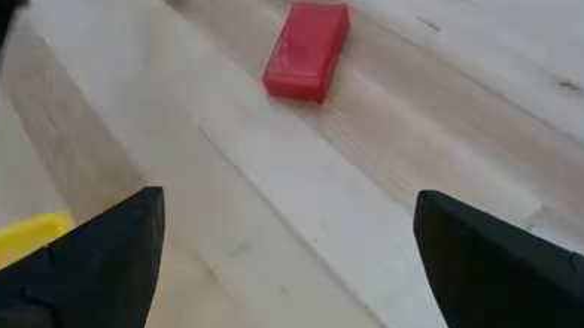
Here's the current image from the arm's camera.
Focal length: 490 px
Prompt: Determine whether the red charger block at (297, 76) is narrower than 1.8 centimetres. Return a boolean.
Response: false

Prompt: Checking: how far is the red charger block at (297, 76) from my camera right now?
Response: approx. 26.8 centimetres

